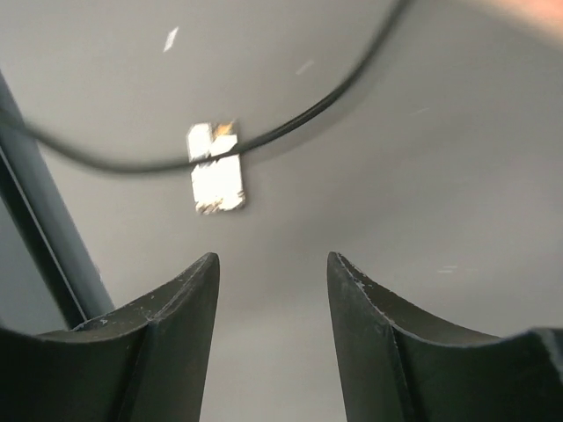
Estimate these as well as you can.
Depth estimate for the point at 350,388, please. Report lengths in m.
Somewhere near 0.101 meters.
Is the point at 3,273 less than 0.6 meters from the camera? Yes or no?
Yes.
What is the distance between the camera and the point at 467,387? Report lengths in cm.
I'd say 4.6 centimeters.
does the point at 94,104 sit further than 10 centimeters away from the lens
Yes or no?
Yes.
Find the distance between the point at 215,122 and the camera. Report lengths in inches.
About 9.0 inches.
